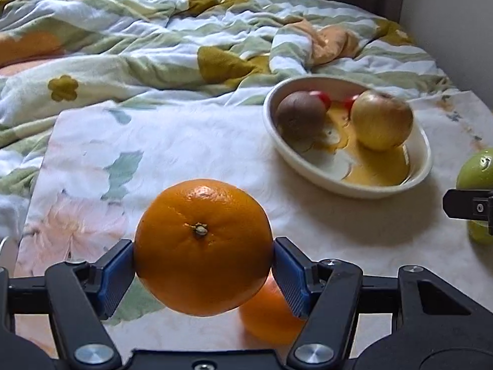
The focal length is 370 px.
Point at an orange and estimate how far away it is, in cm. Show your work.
Position in the image: (203, 237)
Opposite edges: (136, 231), (270, 264)
Apparent size = sqrt((270 - 136)^2 + (264 - 231)^2) = 138 px
Actual size ≈ 5.1 cm
Depth = focal length * actual size / apparent size = 370 * 5.1 / 138 = 13.7 cm
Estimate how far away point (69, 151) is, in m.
0.371
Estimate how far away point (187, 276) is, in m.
0.124
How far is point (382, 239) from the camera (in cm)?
31.4
